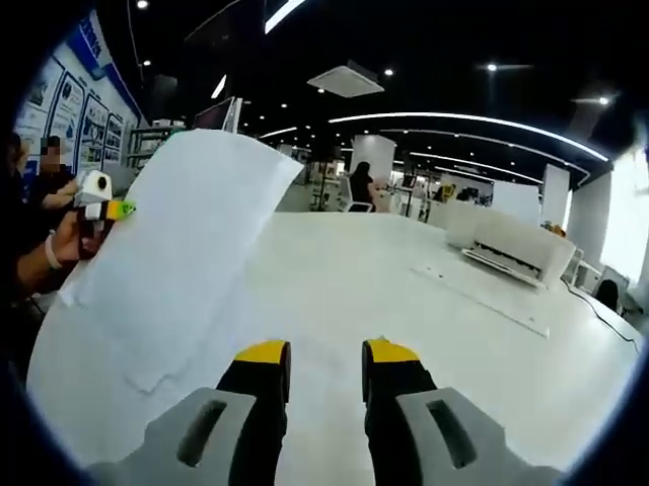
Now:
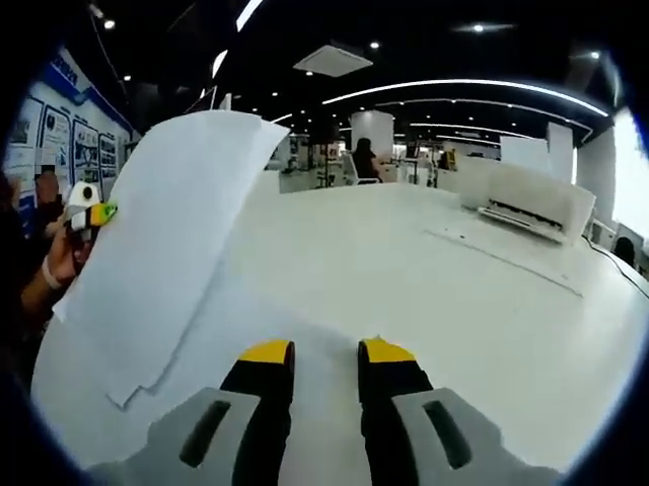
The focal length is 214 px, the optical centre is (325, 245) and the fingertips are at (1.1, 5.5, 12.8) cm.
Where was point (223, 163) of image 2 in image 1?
[246, 190]
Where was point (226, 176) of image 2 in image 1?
[248, 203]
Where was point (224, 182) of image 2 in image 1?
[246, 206]
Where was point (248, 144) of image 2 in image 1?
[271, 176]
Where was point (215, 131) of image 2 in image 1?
[240, 156]
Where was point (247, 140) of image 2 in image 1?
[270, 172]
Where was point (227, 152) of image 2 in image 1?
[250, 180]
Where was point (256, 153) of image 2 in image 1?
[276, 185]
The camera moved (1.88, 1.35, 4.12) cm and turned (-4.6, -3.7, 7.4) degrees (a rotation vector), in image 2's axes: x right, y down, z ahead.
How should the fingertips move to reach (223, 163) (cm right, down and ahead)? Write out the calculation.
Same point in image 1: (246, 190)
Lens distortion: too large to triangulate
Depth by eye ≈ 19.2 cm
Right of the camera ≈ -10.6 cm
Down from the camera ≈ -8.6 cm
From the fingertips = (right, down, depth) − fingertips = (-10.6, -8.6, 19.2) − (1.1, 5.5, 12.8) = (-11.7, -14.1, 6.4) cm
Between the fingers? no
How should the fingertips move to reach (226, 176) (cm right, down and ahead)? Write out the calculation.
Same point in image 1: (248, 203)
Lens distortion: too large to triangulate
Depth by eye ≈ 19.0 cm
Right of the camera ≈ -9.9 cm
Down from the camera ≈ -7.0 cm
From the fingertips = (right, down, depth) − fingertips = (-9.9, -7.0, 19.0) − (1.1, 5.5, 12.8) = (-11.0, -12.5, 6.2) cm
Between the fingers? no
